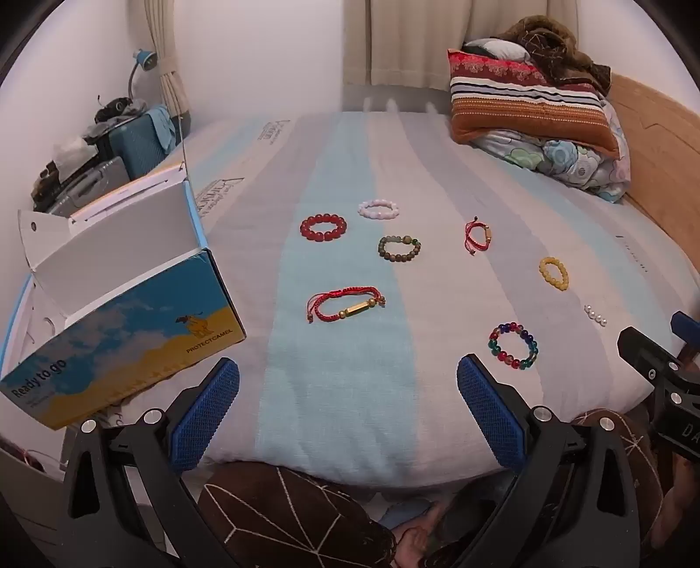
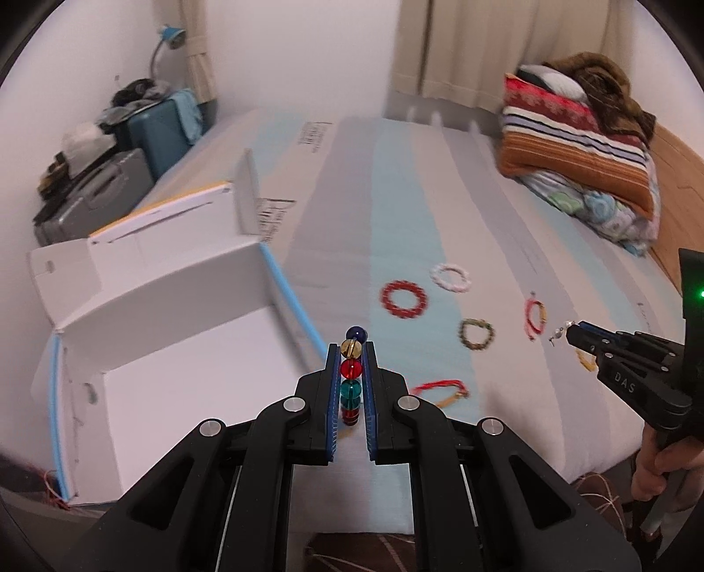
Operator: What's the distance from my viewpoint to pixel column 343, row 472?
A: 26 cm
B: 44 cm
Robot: A
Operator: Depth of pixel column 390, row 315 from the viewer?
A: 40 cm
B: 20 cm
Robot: A
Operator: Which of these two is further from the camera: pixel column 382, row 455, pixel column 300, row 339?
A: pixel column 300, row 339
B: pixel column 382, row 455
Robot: A
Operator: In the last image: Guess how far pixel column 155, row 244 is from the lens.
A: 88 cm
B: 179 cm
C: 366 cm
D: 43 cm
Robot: D
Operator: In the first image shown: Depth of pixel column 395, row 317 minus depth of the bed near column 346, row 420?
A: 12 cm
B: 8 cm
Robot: B
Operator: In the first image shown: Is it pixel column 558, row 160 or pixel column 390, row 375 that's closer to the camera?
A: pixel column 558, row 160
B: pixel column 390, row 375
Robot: B
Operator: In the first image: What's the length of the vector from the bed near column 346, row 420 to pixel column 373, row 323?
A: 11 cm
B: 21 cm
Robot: A
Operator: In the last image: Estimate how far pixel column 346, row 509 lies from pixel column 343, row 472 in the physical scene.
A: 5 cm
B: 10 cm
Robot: A
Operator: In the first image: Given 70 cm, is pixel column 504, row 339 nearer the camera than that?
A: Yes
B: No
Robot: A
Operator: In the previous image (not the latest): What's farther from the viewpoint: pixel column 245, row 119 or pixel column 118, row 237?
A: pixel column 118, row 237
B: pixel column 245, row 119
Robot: B
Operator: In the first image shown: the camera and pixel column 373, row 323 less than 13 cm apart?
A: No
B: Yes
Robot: A
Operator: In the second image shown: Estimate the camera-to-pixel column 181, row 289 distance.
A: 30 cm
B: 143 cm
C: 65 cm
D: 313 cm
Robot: A
